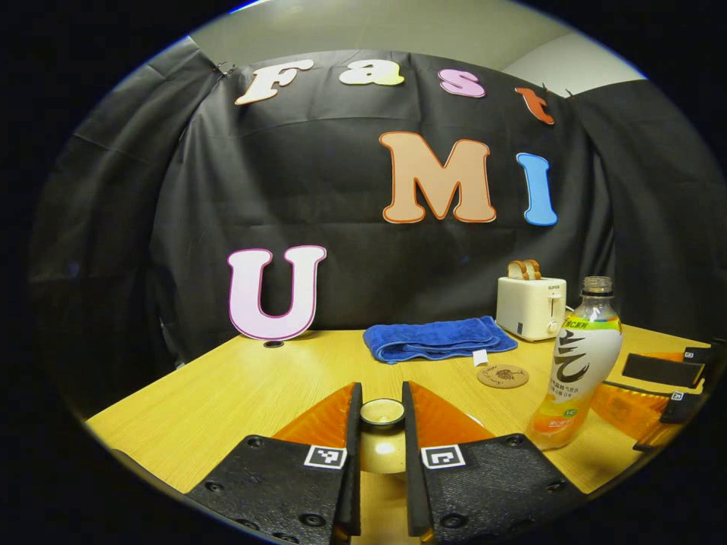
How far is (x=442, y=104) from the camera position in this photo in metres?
0.604

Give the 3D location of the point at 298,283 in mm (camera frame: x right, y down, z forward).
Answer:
(-178, 33, 646)

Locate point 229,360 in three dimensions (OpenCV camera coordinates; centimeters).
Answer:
(-28.9, 20.8, 42.6)

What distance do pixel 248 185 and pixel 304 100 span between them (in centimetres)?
40.2

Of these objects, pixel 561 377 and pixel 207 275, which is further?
pixel 207 275

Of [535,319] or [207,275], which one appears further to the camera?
[207,275]

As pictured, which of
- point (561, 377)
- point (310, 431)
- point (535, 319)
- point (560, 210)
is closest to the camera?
point (310, 431)

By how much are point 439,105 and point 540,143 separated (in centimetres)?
37.6

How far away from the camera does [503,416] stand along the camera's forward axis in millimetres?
207

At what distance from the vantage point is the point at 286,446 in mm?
67

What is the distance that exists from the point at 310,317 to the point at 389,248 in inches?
11.59

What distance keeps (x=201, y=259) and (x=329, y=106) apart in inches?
26.64

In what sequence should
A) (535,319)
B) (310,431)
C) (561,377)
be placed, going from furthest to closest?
1. (535,319)
2. (561,377)
3. (310,431)

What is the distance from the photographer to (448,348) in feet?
1.449

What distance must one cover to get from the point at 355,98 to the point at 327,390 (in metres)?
0.917

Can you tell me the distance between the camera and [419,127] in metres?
0.613

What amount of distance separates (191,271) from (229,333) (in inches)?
9.26

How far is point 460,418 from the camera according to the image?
0.315ft

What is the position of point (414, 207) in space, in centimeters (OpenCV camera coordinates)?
(13.5, -20.1, 62.0)

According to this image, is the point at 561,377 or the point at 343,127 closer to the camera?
the point at 561,377

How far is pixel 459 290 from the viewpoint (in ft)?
2.143

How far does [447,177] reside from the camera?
603 mm

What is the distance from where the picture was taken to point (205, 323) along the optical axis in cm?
58.6
